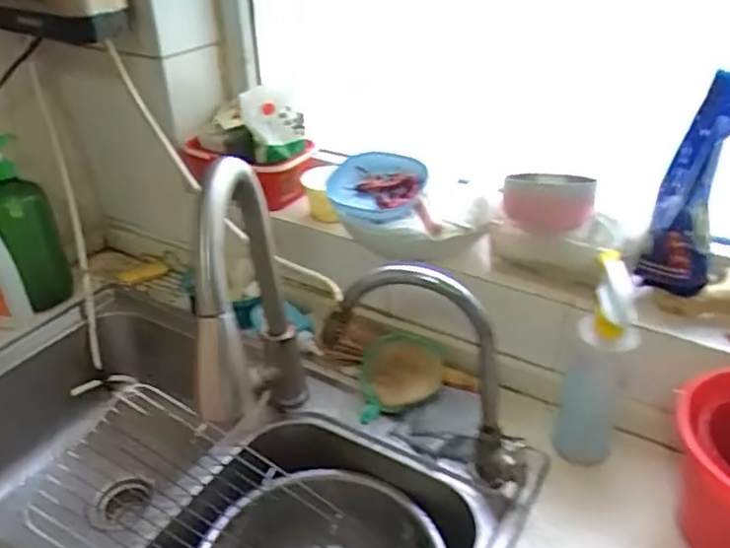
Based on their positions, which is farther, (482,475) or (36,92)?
(36,92)

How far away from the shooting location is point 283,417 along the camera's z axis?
2.771 feet

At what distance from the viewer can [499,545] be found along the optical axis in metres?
0.655

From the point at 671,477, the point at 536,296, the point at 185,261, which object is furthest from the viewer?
the point at 185,261

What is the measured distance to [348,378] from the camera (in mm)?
875

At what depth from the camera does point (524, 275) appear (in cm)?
80.0

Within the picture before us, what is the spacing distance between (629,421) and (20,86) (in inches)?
40.77

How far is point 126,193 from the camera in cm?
125.2

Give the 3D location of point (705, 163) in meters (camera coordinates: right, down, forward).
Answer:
(0.386, -0.126, 0.708)

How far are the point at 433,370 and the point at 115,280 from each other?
23.74 inches

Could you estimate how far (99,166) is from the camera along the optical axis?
1220 mm

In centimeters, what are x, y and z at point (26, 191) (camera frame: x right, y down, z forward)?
(-53.6, -13.0, 99.0)

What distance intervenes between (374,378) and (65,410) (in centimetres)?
54.0

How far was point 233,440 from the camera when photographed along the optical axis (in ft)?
2.643

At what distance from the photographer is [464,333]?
0.889 m

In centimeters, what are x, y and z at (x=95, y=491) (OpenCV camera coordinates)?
(-44.7, 36.0, 103.6)

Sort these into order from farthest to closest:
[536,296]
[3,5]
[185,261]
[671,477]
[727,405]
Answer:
[185,261], [3,5], [536,296], [671,477], [727,405]

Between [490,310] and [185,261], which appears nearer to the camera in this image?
[490,310]

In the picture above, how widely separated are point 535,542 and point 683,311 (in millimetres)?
321

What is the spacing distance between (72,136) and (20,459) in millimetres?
595

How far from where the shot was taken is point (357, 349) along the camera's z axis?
876 mm

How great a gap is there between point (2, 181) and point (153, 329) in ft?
1.057

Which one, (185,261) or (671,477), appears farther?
(185,261)
